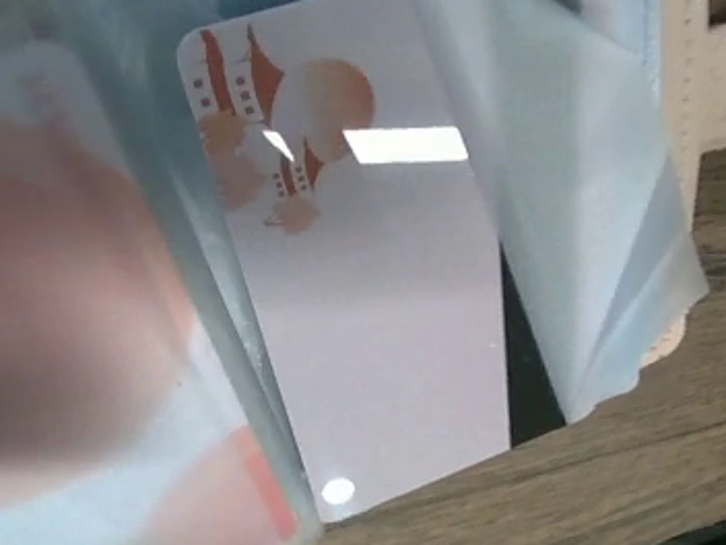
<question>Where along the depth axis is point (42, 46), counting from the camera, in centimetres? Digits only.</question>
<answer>8.5</answer>
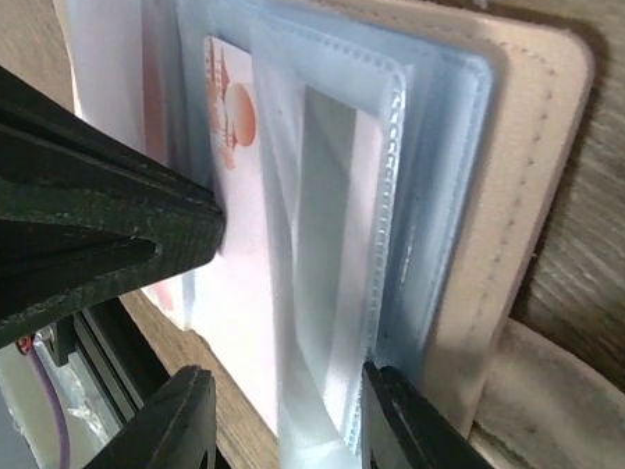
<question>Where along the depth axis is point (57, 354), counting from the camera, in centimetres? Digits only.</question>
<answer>30.7</answer>
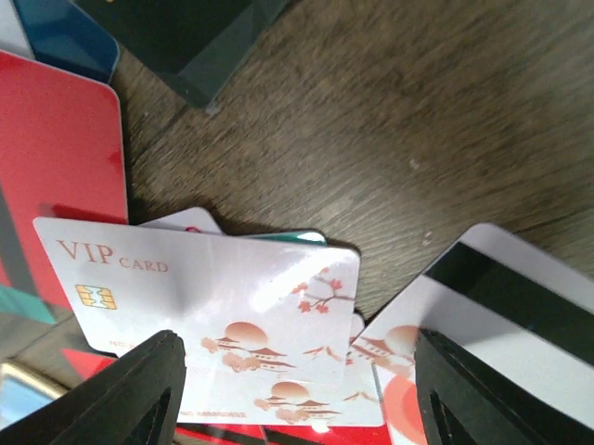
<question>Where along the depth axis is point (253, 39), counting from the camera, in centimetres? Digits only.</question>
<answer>6.1</answer>
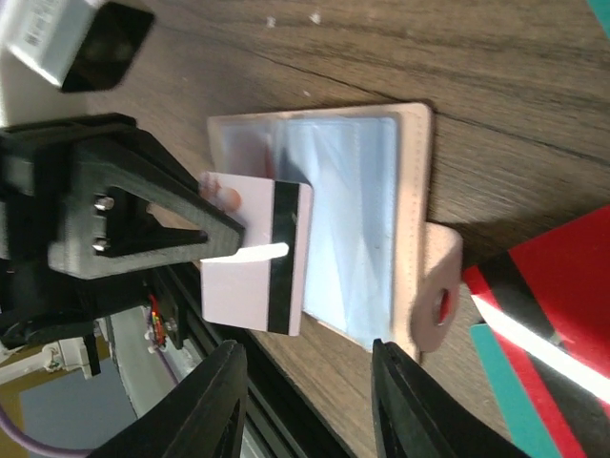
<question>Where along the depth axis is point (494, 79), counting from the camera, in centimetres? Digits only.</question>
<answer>10.5</answer>
